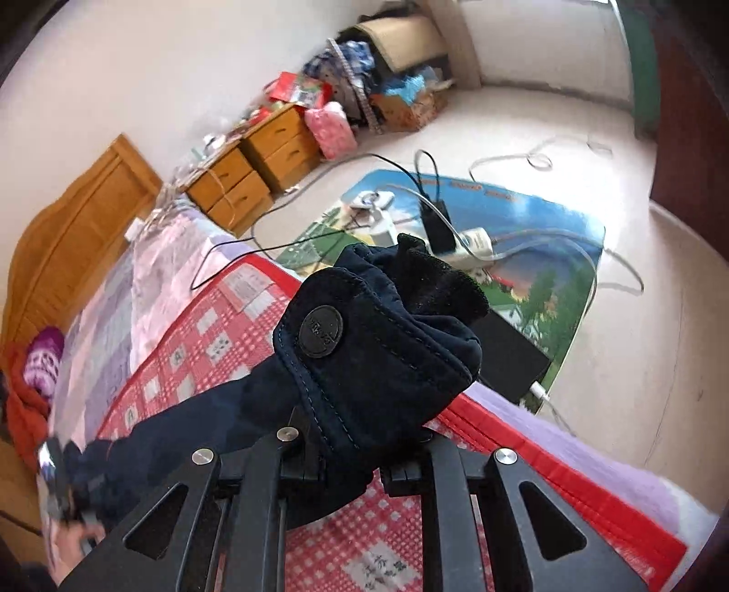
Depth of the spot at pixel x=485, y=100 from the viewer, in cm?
That's 171.8 centimeters.
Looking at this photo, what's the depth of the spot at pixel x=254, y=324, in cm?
Close to 35.7 centimeters.
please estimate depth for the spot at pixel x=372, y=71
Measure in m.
I'd say 1.668 meters.
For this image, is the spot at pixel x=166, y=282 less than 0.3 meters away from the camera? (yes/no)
No
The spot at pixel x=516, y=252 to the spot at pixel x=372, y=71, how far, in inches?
86.7 inches
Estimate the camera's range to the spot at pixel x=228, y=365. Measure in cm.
I'd say 33.0 centimeters.
